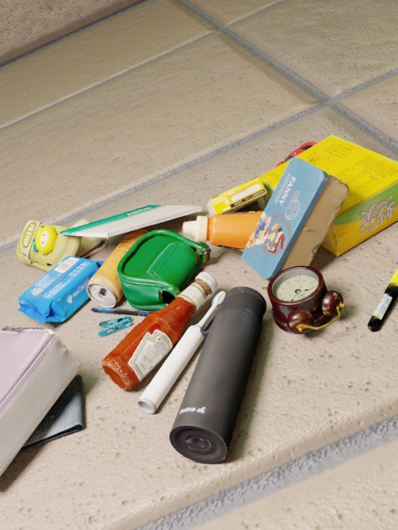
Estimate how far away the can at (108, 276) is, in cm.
111.7
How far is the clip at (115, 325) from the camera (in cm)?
103.5
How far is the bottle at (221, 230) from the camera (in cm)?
103.7
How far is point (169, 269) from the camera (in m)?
1.02
